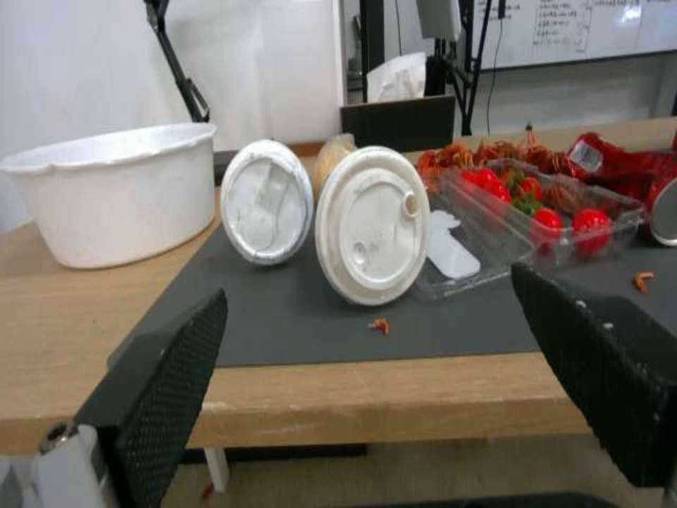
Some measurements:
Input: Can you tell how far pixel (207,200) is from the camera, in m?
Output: 0.440 m
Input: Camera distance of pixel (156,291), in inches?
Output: 12.9 in
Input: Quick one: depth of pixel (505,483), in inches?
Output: 38.6 in
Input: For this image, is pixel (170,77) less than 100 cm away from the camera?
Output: Yes
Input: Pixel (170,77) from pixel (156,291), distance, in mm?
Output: 573 mm
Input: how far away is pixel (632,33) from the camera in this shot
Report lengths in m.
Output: 2.291 m
